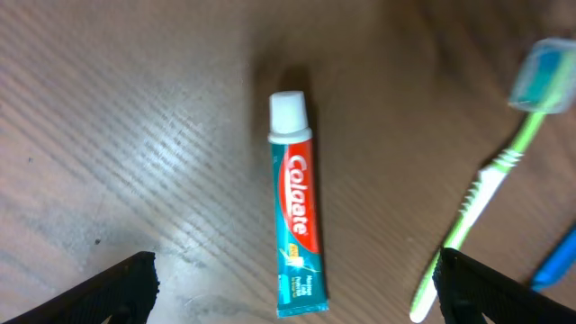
### If I pad the canvas so the green-and-white toothbrush at (x=477, y=202) ends up centred, which side needs no padding, left or right?
a. right
b. left
b

### Which way in the image should the red-and-teal toothpaste tube at (x=295, y=224) be dragged so it ends up nearer the green-and-white toothbrush at (x=477, y=202), right or left?
a. right
b. left
a

